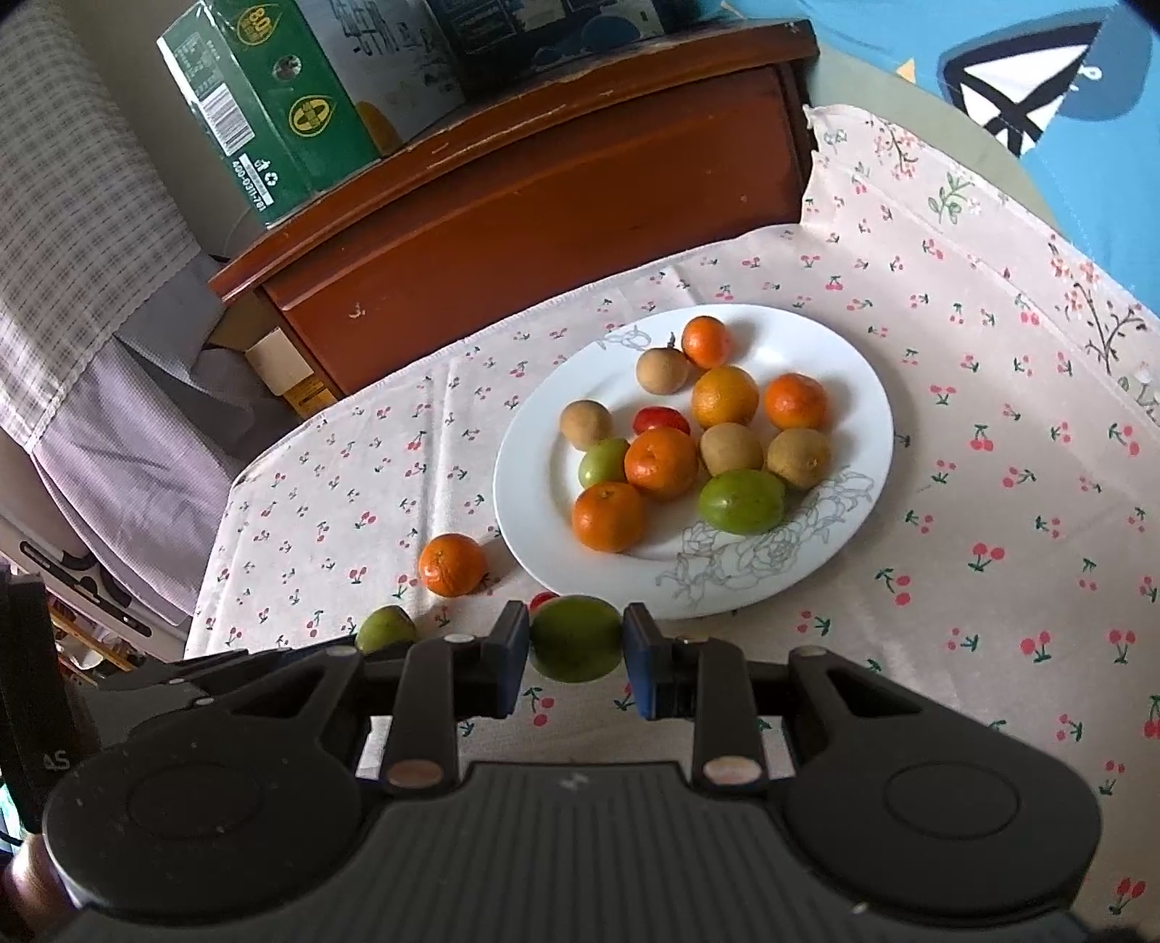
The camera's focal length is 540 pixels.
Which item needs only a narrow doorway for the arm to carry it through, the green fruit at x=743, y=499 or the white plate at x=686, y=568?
the green fruit
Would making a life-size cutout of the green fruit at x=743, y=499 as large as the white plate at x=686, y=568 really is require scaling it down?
no
